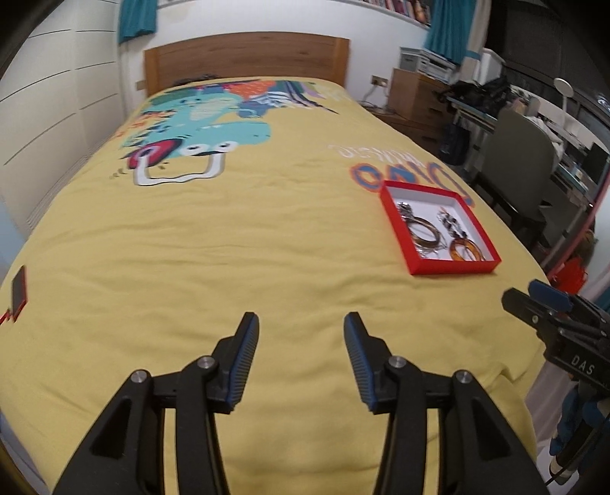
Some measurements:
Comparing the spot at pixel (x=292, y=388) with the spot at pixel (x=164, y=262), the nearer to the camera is the spot at pixel (x=292, y=388).
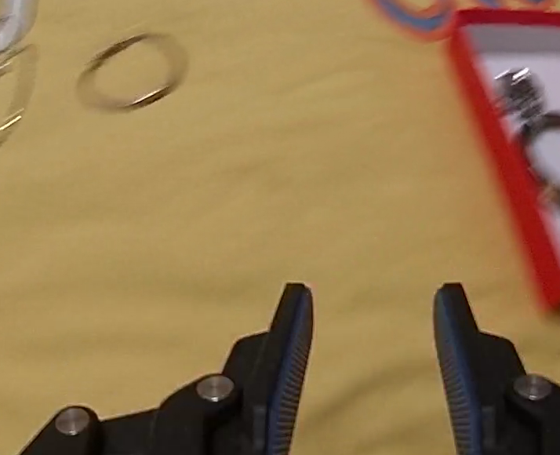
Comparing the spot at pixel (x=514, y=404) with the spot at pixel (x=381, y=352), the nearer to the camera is the spot at pixel (x=514, y=404).
